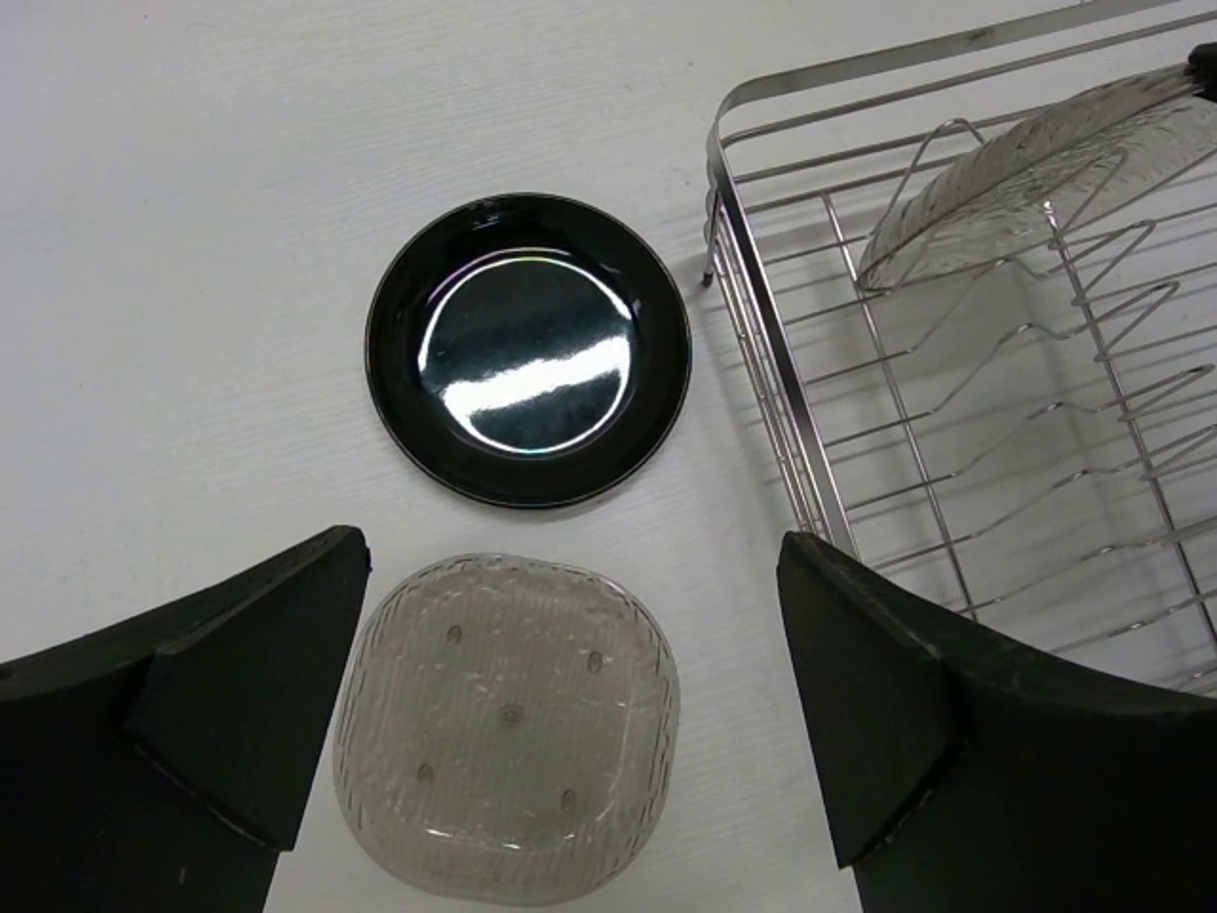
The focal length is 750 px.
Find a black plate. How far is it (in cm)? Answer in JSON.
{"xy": [529, 324], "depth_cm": 35.7}
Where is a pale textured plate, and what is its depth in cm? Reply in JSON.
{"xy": [1096, 151], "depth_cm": 26.3}
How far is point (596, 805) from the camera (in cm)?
33.1
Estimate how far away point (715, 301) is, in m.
0.375
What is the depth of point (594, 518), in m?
0.355
